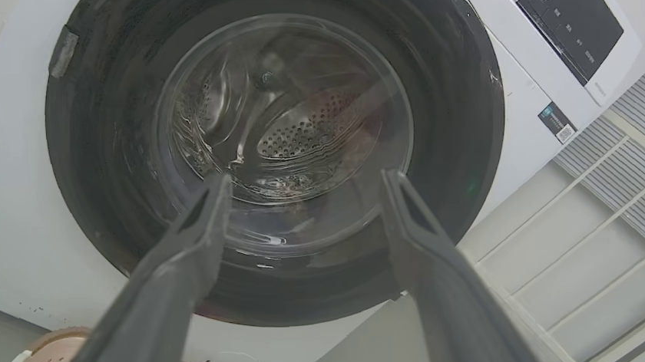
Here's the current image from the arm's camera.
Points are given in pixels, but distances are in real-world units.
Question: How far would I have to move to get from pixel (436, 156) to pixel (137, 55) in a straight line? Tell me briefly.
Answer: Around 339 millimetres, point to point.

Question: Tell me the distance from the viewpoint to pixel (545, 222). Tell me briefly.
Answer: Looks like 1557 millimetres.

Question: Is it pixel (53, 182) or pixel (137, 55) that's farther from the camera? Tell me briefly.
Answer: Pixel (53, 182) is further.

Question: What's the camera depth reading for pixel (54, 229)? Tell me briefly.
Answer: Its depth is about 476 millimetres.

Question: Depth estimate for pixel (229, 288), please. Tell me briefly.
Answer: 496 millimetres or so.

